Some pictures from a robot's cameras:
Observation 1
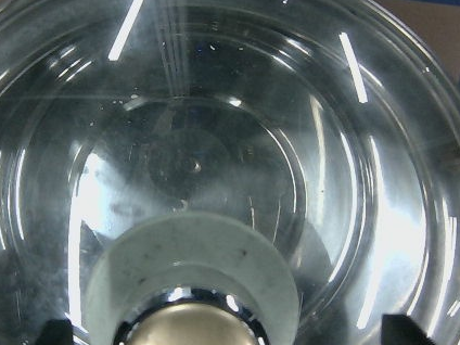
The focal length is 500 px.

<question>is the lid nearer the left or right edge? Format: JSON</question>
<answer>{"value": "right"}</answer>
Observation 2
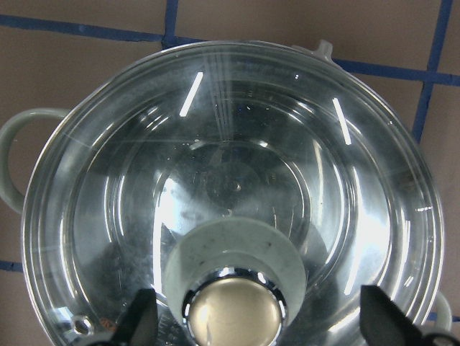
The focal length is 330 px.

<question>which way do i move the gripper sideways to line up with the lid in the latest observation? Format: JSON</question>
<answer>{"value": "right"}</answer>
